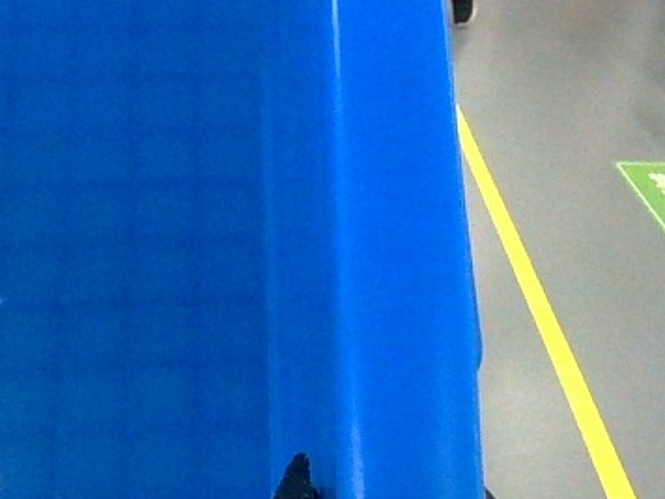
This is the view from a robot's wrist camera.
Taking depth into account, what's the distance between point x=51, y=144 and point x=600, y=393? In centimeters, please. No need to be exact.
167
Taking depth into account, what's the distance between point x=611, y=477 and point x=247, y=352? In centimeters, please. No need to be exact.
150
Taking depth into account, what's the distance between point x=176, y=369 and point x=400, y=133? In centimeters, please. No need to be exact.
17
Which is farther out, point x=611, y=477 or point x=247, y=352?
point x=611, y=477
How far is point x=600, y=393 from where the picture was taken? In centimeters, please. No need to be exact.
172
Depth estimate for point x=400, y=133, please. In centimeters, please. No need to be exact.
9
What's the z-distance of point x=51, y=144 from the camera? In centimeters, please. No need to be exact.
26
